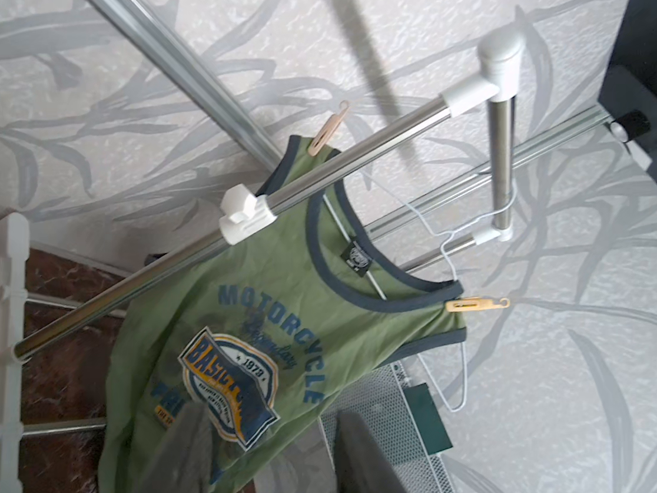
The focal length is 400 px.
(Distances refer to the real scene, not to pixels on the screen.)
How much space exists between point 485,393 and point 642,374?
0.244 metres

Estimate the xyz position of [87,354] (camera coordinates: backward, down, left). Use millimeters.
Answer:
(-588, 159, 380)

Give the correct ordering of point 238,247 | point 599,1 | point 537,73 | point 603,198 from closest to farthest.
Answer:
point 238,247 → point 599,1 → point 537,73 → point 603,198

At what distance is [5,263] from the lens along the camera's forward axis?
477 mm

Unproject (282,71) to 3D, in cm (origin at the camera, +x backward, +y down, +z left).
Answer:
(-51.1, -22.1, 6.5)

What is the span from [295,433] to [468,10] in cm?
59.6

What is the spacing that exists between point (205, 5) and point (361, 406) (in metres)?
0.679

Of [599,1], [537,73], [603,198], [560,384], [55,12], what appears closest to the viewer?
[55,12]

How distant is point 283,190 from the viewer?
0.359 meters

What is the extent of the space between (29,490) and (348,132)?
0.637 meters

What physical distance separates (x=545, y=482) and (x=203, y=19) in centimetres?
87.0

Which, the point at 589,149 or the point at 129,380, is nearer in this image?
the point at 129,380

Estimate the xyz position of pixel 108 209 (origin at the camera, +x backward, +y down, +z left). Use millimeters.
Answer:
(-605, -57, 365)

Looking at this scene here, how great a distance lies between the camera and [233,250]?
0.557m

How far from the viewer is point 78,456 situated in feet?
1.710

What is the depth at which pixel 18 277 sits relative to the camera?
481 millimetres

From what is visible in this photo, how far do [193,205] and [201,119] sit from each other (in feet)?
0.652

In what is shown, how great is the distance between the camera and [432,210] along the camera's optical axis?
0.964 meters

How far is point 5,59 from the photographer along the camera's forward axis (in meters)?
0.354

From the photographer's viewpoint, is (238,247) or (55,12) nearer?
(55,12)

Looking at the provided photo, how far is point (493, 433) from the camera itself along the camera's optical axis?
820 mm

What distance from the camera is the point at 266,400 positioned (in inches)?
21.68

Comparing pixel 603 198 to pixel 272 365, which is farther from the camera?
pixel 603 198
